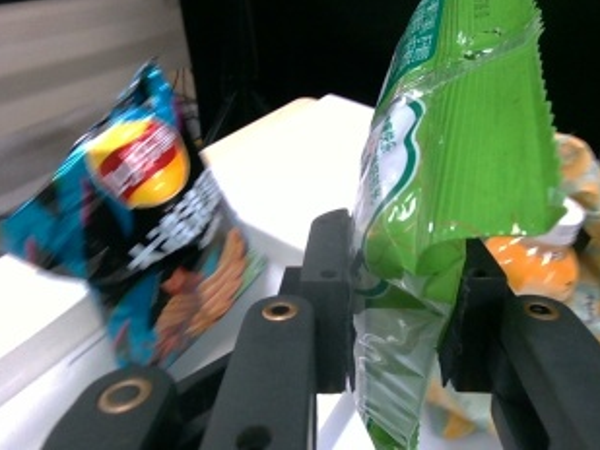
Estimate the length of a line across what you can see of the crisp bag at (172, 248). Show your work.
Real size ≈ 15.2 cm
Edges: (72, 148), (230, 305)
Size in the image = √((230 - 72)² + (305 - 148)²) = 223 px
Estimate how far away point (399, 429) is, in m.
0.106
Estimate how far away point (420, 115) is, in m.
0.074
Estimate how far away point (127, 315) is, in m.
0.274
